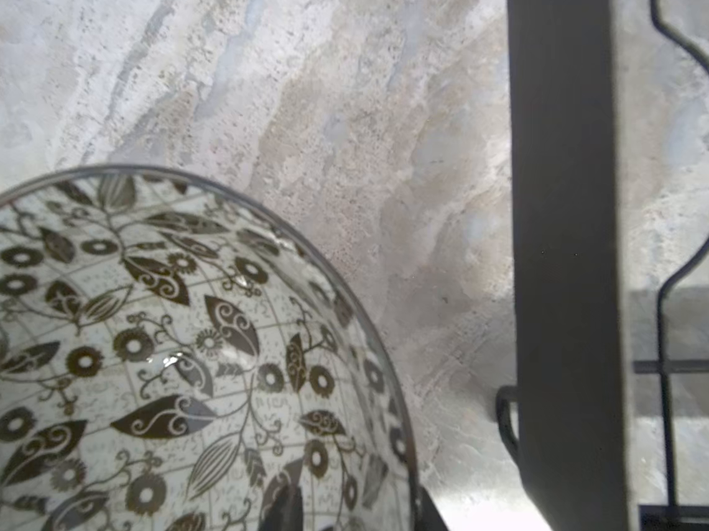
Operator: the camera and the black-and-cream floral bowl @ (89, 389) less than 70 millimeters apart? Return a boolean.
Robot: false
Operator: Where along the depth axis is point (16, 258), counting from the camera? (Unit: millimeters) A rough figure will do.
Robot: approx. 92 millimeters
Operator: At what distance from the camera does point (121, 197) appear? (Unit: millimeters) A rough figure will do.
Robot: approx. 85 millimeters
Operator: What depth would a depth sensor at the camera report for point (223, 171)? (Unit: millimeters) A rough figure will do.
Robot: approx. 137 millimeters
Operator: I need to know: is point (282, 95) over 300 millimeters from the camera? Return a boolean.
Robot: false
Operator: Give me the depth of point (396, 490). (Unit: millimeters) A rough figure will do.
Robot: approx. 78 millimeters
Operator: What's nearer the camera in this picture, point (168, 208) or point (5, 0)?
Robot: point (168, 208)
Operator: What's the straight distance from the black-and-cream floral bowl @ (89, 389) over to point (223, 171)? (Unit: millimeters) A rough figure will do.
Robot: approx. 73 millimeters
